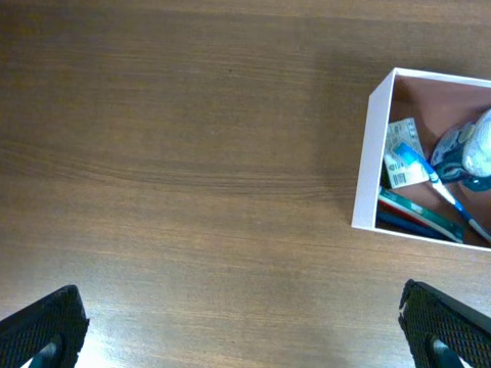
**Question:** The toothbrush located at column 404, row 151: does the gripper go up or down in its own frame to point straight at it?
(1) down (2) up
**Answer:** (1) down

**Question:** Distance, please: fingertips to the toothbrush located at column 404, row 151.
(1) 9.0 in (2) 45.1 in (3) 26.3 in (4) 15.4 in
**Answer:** (4) 15.4 in

